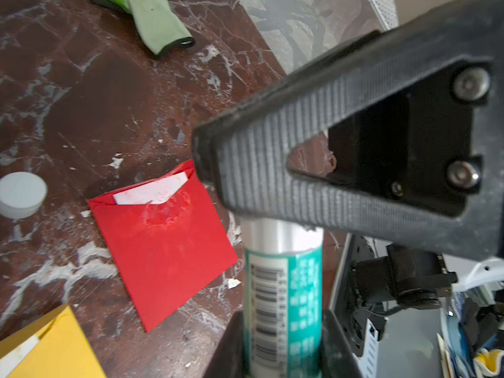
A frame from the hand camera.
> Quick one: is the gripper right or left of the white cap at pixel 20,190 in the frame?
right
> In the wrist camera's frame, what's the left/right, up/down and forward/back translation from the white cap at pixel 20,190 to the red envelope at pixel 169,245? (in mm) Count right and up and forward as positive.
[+63, -52, +76]
